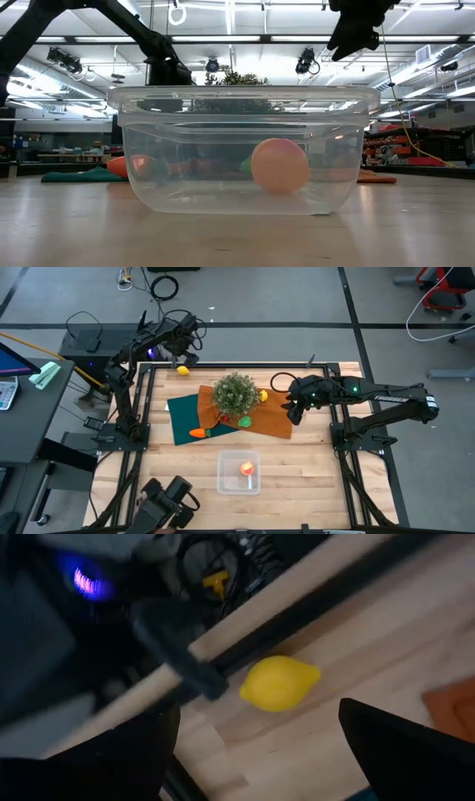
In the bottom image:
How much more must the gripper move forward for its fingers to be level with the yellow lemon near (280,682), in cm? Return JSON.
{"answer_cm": 6.4}

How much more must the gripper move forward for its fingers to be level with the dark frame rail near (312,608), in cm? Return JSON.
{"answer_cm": 8.1}

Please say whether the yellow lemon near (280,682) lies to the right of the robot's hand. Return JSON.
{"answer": true}

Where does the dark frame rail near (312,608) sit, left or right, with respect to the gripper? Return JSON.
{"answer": "right"}

